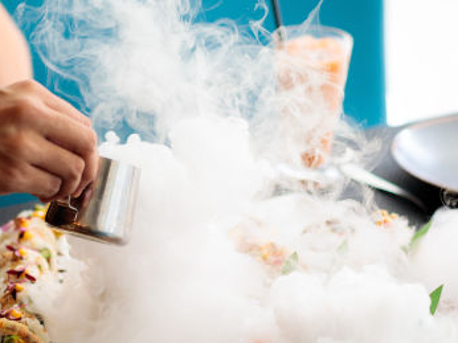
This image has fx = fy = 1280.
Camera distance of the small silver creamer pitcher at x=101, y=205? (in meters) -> It's roughly 0.955 m from the lens.
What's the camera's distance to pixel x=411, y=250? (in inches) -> 43.2 in, roughly.
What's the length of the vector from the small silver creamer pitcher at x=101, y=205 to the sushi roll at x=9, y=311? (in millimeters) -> roughly 139 mm
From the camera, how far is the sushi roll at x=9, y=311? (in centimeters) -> About 103.2 cm from the camera.
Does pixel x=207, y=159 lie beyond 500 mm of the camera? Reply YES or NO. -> YES
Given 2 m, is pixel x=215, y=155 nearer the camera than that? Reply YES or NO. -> YES
